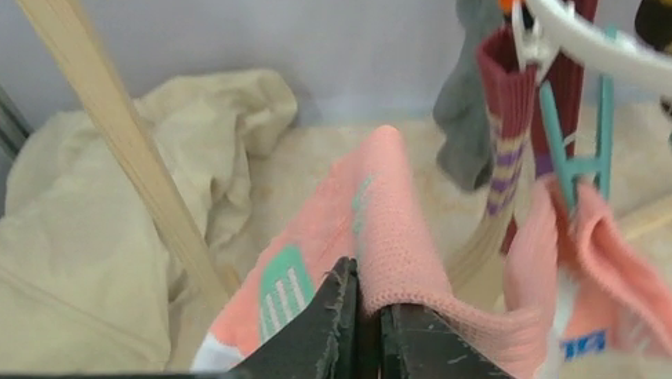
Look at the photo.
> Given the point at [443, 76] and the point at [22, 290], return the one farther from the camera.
The point at [443, 76].
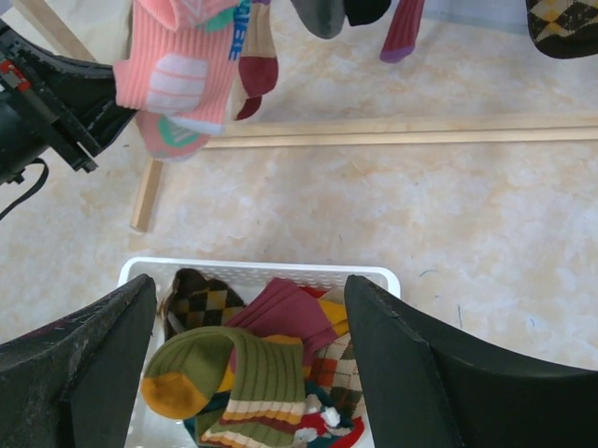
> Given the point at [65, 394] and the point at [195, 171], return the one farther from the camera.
The point at [195, 171].
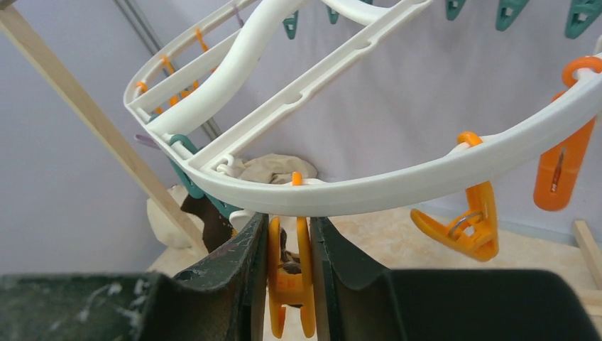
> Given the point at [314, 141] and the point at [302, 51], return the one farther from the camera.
The point at [314, 141].
